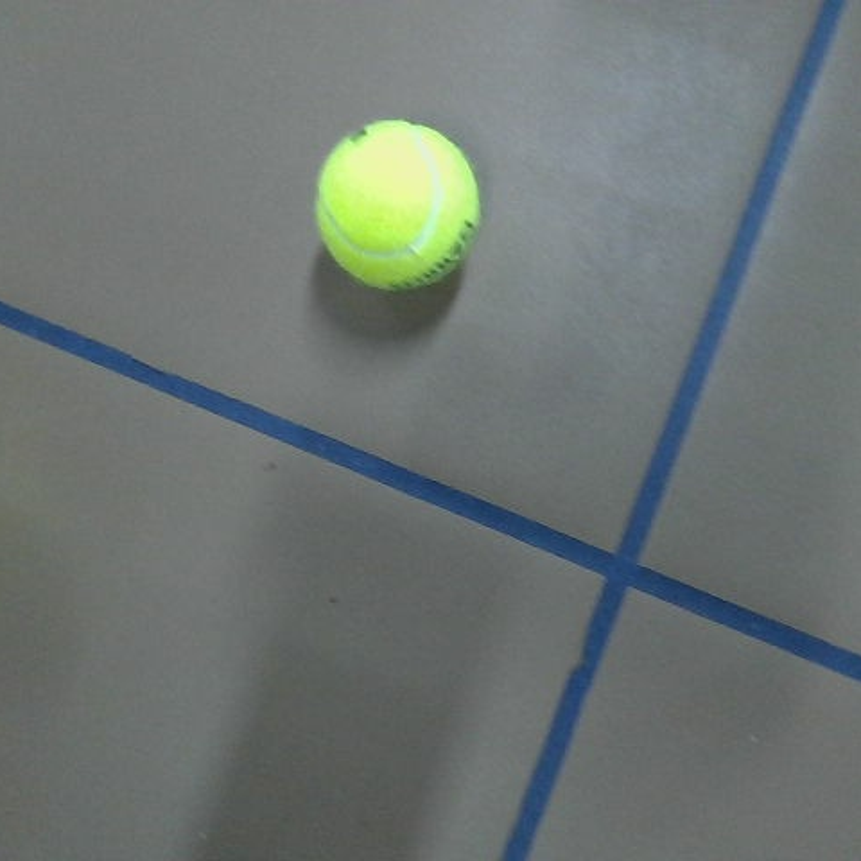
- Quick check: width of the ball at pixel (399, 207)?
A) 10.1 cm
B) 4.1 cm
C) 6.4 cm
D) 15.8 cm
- C
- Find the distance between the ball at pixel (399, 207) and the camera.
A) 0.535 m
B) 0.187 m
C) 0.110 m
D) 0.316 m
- D
